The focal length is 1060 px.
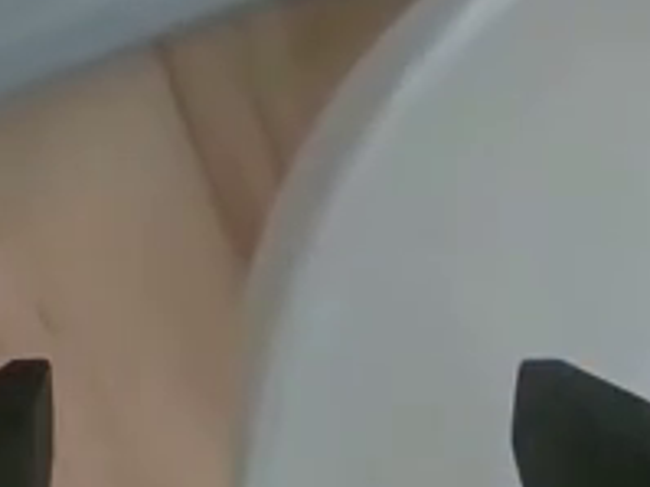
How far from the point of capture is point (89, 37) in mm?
139

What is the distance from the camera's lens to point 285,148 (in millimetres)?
177

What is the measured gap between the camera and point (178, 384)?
18.3 cm

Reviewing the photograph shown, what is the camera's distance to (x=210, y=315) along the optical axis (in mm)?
181

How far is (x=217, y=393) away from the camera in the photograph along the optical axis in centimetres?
18.6

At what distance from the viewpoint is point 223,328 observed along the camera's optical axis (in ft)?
0.599

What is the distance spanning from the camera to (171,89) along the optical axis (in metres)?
0.168

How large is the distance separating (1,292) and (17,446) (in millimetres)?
88

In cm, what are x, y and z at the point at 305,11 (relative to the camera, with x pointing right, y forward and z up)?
(-0.4, 17.1, 3.7)

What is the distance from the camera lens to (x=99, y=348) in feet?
0.580

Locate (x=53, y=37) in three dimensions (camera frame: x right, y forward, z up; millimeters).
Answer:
(-37, 138, 28)

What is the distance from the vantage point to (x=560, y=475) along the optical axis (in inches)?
3.89

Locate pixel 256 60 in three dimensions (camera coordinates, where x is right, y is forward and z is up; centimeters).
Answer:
(-1.2, 17.1, 3.0)

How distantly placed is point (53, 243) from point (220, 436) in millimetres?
47
